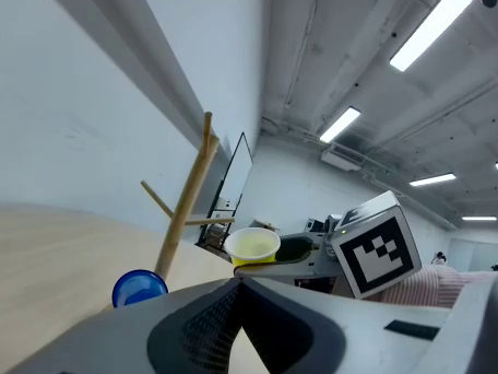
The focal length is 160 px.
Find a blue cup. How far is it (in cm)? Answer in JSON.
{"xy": [139, 284], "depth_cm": 16.1}
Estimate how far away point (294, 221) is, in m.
4.053
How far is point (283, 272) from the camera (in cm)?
15.3
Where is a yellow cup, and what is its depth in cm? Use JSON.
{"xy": [246, 246], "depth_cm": 21.8}
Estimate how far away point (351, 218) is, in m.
0.144
